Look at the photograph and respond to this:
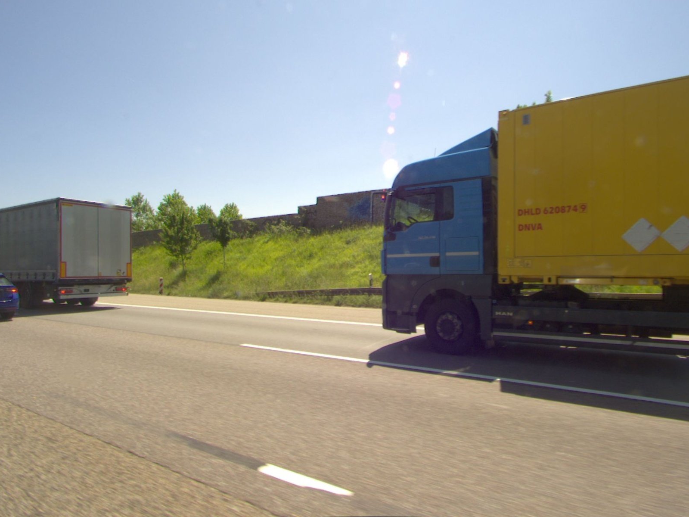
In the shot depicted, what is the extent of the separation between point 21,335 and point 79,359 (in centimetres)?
405

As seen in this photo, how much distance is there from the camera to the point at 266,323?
1206cm

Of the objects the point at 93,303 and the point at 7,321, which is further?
the point at 93,303

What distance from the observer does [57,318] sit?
13830mm

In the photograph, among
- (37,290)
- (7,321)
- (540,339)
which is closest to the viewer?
(540,339)

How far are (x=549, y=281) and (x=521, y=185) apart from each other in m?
1.76

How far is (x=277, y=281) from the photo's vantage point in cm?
2540

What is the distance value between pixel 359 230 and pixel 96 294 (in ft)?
51.6

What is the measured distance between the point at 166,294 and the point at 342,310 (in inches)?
594

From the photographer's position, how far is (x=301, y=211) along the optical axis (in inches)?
1308

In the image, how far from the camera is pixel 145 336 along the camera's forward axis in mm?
9921

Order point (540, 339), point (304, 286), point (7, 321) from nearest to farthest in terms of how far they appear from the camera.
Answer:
point (540, 339), point (7, 321), point (304, 286)

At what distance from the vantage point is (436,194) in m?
9.04

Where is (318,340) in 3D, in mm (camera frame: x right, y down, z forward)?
(-539, 1698, 9177)

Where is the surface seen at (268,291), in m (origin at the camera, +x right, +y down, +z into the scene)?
(-3.78, 1.59, 21.59)

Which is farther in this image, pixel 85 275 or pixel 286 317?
pixel 85 275

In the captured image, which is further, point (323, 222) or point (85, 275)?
point (323, 222)

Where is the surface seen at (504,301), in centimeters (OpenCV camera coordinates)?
(283, 72, 726)

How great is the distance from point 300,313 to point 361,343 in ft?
21.3

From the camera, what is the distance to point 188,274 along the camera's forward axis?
33.7 meters

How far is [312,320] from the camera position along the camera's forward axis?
1282 cm

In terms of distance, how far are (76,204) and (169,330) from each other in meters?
8.28

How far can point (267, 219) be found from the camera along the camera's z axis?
118 ft
